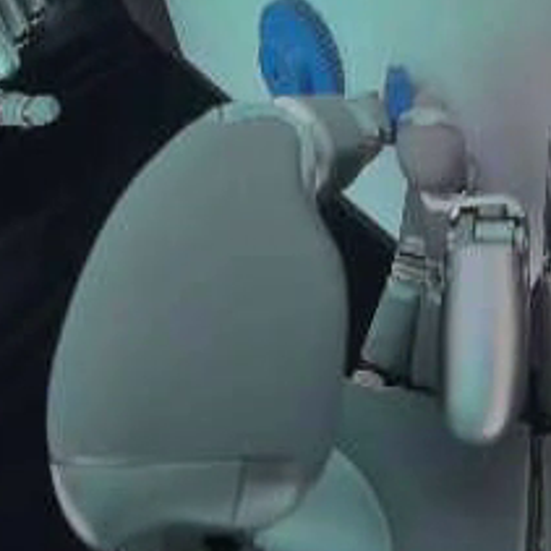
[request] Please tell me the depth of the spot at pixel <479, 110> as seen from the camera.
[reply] Roughly 129mm
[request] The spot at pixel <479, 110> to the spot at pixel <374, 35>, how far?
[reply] Roughly 62mm
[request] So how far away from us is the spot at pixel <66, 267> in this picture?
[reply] Roughly 814mm
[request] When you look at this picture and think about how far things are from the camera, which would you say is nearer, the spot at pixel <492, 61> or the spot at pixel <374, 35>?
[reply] The spot at pixel <492, 61>
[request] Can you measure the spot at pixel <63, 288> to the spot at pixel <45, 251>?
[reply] Roughly 137mm
